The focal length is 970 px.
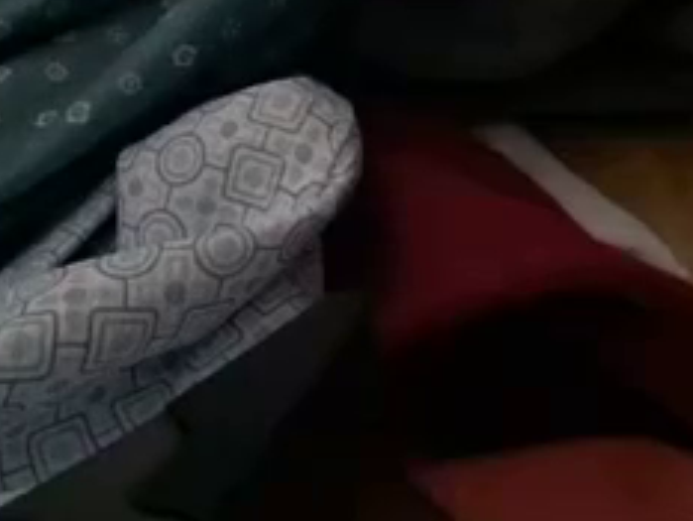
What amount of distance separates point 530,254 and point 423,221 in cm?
1.9

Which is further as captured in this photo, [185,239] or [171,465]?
[185,239]

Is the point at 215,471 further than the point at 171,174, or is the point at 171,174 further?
the point at 171,174

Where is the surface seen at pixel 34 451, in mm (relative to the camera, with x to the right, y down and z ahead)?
(-35, 21, 116)

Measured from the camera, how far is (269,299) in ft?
0.41

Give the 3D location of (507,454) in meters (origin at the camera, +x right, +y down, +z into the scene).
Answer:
(0.025, 0.029, 0.149)

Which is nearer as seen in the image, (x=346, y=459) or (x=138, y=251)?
(x=346, y=459)

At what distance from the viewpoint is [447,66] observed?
174 mm

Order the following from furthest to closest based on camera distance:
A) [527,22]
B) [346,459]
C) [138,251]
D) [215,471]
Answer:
1. [527,22]
2. [138,251]
3. [346,459]
4. [215,471]

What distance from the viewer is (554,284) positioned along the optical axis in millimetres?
122

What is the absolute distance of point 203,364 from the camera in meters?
0.12

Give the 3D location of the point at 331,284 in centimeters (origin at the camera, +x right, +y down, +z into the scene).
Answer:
(-0.2, 0.3, 13.8)

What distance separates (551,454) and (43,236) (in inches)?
3.18

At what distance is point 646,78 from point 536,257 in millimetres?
74

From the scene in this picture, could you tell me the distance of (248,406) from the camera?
78 mm

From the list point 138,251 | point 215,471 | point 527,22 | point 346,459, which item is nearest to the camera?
point 215,471

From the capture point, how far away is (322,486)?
0.09m

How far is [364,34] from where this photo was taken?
0.576 feet

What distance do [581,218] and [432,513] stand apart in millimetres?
60

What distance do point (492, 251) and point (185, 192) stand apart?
4.1 cm

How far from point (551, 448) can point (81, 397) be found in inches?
2.71

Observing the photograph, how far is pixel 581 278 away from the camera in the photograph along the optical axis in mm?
123

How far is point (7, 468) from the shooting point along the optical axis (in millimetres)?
115
